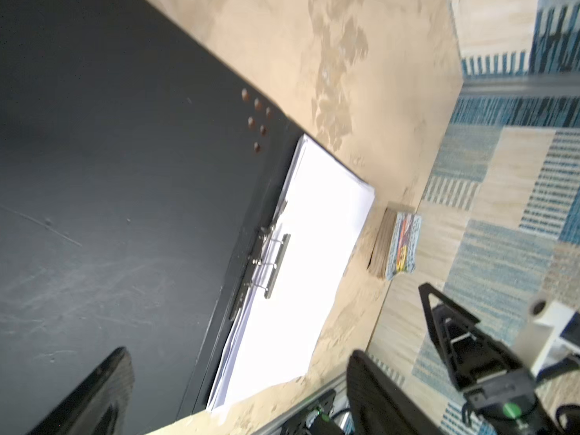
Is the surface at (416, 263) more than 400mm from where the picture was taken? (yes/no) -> Yes
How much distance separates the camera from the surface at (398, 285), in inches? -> 30.7in
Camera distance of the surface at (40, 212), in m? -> 0.122m
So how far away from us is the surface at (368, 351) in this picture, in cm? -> 79.4cm
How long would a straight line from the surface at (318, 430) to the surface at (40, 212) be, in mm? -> 561mm
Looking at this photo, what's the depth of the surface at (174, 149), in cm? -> 17.2cm
